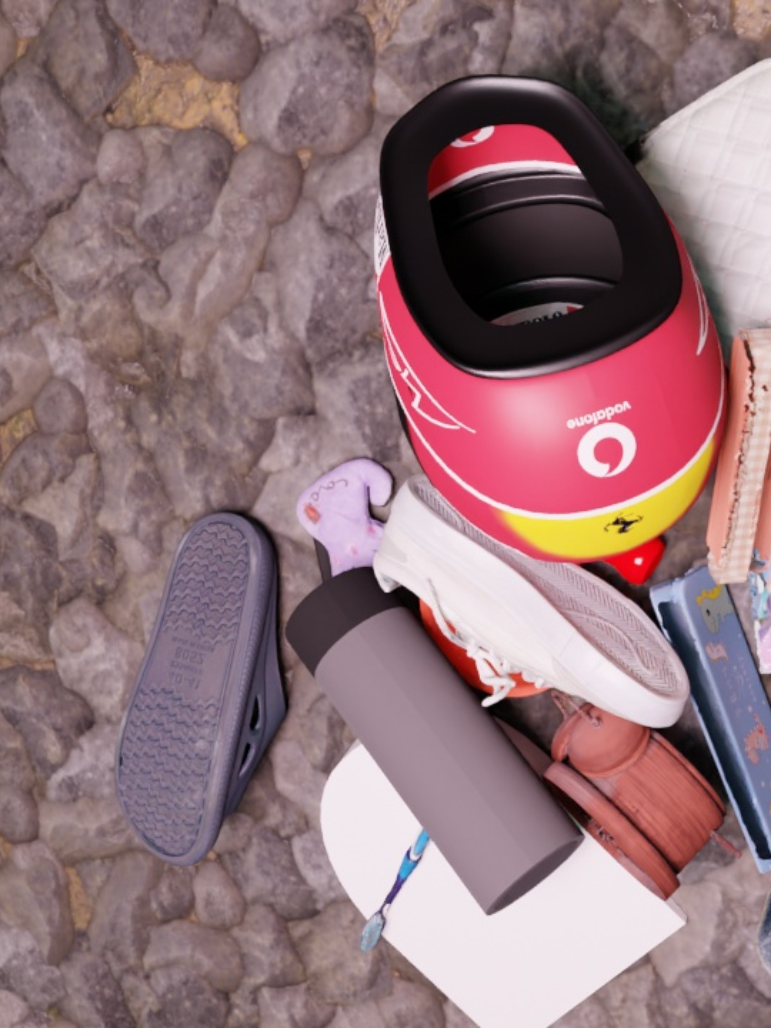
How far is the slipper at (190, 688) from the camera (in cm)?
102.0
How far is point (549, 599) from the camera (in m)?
0.824
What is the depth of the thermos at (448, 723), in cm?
89.5
